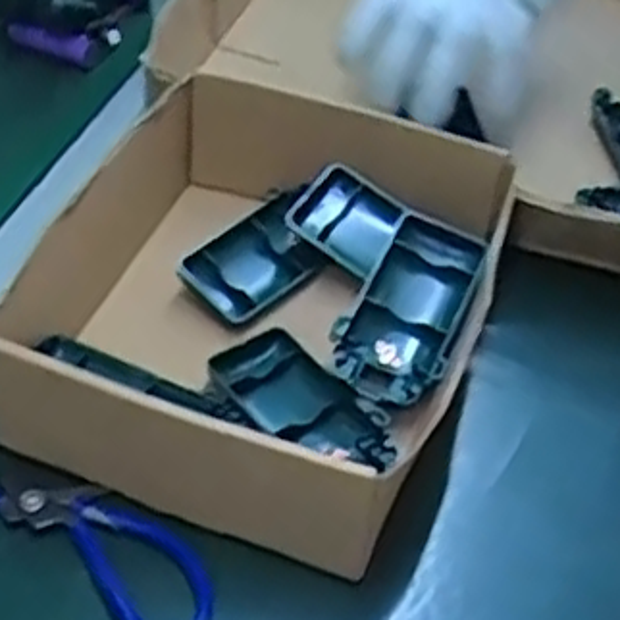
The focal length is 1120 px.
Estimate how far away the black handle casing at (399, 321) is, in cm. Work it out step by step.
Endpoints: (445, 224), (366, 397)
Actual size ≈ 8.8 cm
Size in the image = √((445 − 366)² + (397 − 224)²) = 190 px
Depth = focal length × actual size ÷ size in the image = 1120 × 8.8 ÷ 190 = 51.9 cm
